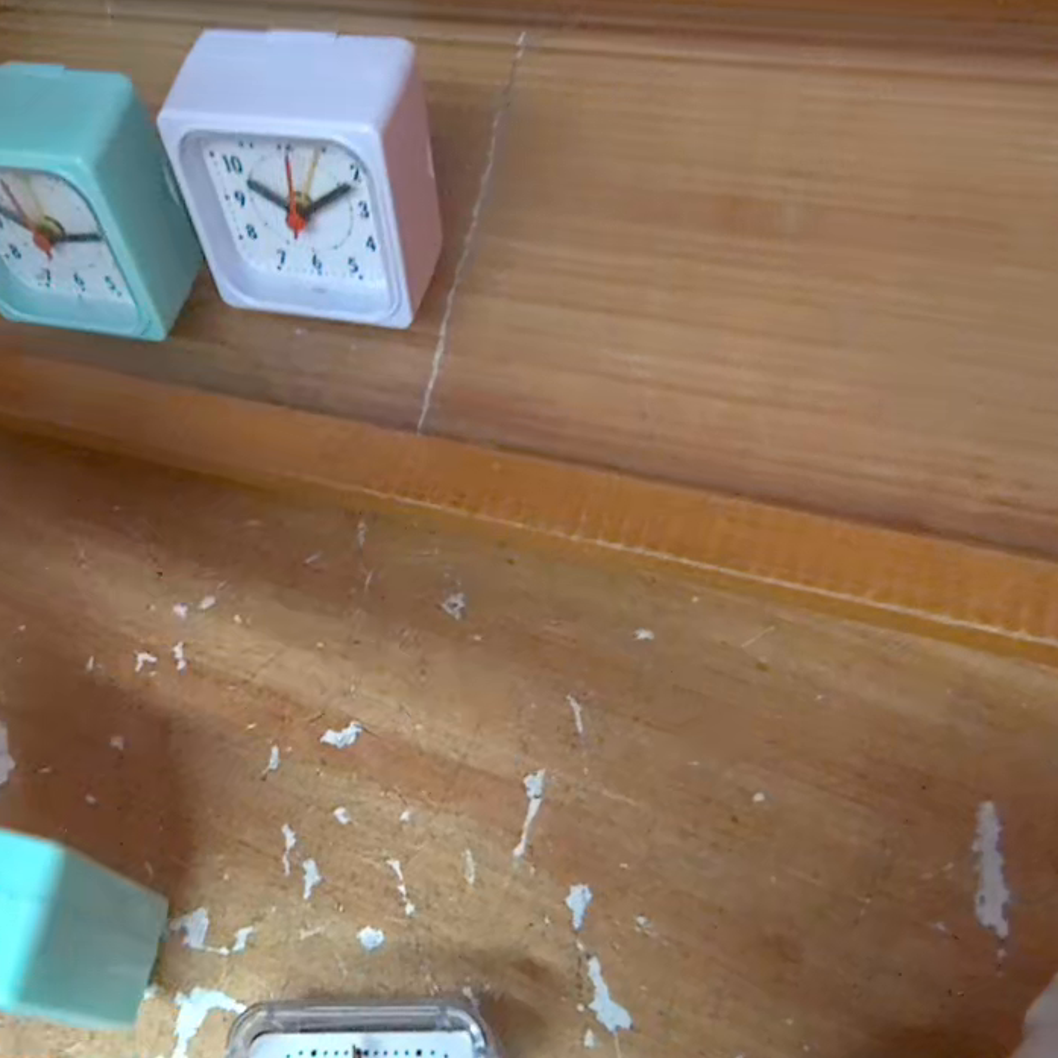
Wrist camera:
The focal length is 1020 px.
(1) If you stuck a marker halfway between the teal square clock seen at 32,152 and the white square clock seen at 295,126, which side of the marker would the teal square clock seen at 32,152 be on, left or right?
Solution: left
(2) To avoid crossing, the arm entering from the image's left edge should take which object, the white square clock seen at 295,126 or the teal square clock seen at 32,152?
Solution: the teal square clock
